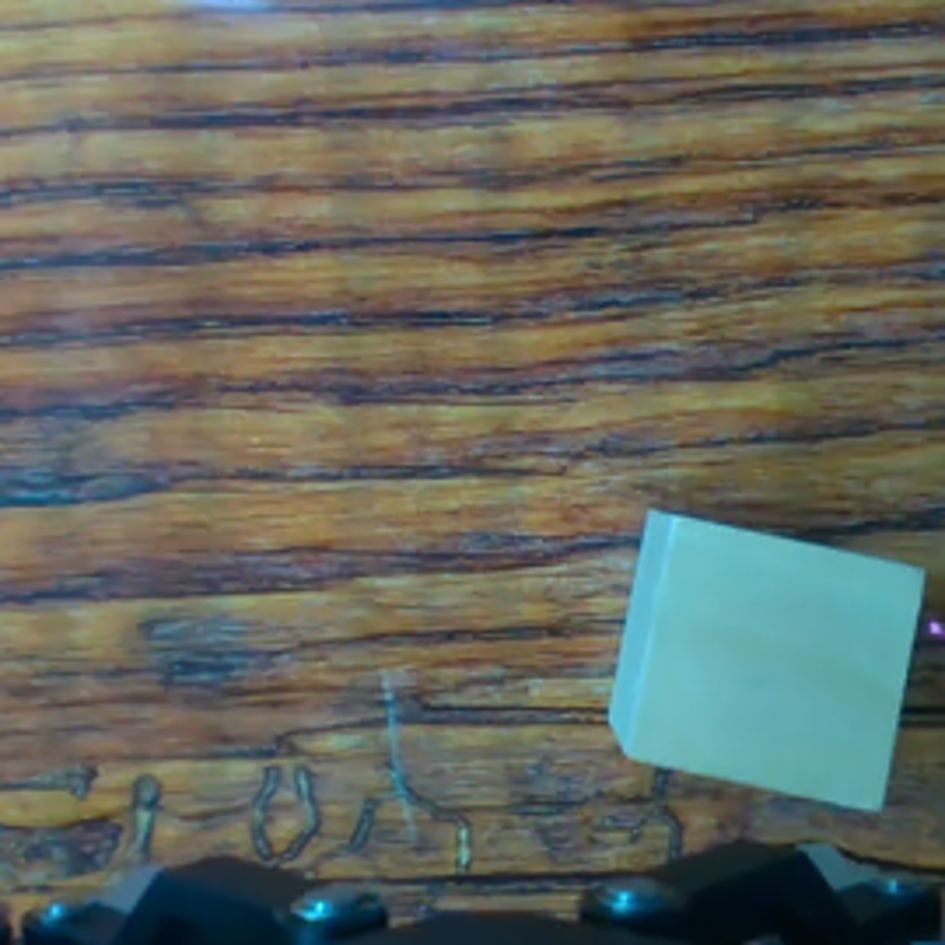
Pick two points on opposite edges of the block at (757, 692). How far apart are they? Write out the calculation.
True size: about 5.7 cm
Edge pixels: (739, 781), (790, 542)
Size in the image = sqrt((790 - 739)^2 + (781 - 542)^2) = 244 px
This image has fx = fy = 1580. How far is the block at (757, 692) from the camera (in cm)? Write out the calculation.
Depth = focal length * true size / size in the image = 1580 * 5.7 / 244 = 36.9 cm
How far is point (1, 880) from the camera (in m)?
0.423
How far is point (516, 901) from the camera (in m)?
0.404
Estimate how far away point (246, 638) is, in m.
0.424
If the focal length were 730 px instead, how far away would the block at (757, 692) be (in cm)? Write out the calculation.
Depth = focal length * true size / size in the image = 730 * 5.7 / 244 = 17.1 cm
